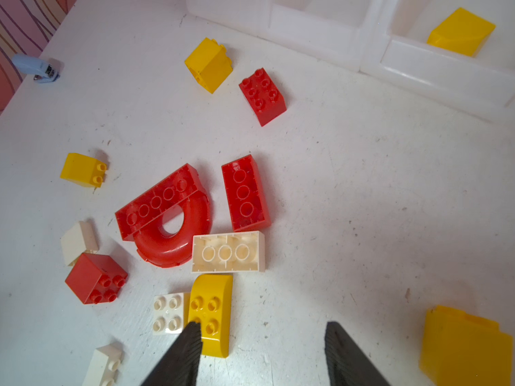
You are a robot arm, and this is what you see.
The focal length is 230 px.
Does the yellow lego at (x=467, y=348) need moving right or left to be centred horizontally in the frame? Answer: Left.
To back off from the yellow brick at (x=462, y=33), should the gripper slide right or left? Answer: Left.
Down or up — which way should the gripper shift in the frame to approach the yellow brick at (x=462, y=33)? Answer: Up.
